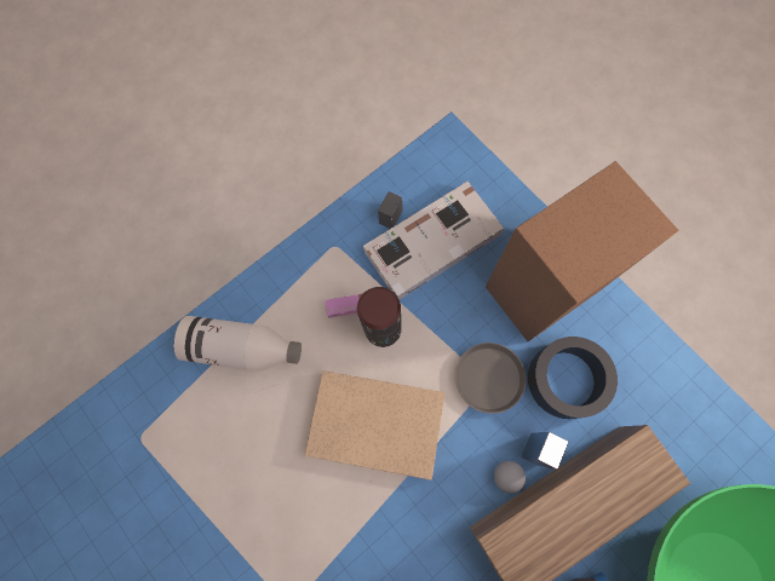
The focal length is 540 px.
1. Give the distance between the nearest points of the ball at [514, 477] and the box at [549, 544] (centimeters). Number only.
0.7
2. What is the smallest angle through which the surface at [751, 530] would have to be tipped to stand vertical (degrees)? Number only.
40
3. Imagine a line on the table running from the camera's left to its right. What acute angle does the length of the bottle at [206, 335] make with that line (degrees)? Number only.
8
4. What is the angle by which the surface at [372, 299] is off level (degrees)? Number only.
1
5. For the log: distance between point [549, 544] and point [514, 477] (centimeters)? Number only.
8.9
